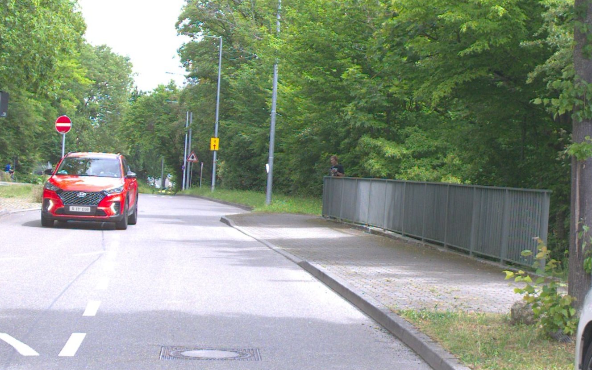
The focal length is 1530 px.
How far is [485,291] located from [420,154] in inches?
698

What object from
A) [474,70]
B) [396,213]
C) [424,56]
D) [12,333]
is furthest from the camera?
[396,213]

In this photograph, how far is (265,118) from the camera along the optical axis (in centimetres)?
7351

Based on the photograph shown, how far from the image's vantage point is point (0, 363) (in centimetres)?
1133

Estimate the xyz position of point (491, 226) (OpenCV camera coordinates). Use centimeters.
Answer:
(300, 63, 2354)

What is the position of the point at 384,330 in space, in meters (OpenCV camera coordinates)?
(0.81, 1.34, 14.17)

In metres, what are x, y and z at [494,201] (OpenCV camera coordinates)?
(3.05, 0.25, 23.63)

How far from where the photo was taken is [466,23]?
2134 cm

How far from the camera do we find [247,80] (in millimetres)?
77933

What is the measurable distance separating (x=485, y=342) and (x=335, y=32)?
80.7ft

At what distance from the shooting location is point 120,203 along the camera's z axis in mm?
33057

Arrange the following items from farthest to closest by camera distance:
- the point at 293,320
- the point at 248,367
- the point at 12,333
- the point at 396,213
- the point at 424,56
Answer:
the point at 396,213 → the point at 424,56 → the point at 293,320 → the point at 12,333 → the point at 248,367

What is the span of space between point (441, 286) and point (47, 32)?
18444 millimetres

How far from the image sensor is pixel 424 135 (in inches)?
1394

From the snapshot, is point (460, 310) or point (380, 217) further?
point (380, 217)

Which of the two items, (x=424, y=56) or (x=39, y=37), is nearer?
(x=424, y=56)

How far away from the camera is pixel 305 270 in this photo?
70.3ft

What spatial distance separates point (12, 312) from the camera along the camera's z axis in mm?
14716

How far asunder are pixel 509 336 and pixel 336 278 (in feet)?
23.8

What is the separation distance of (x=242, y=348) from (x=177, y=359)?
798 millimetres

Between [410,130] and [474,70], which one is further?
[410,130]

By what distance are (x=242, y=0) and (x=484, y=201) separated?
56.4 meters

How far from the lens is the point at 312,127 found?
2356 inches
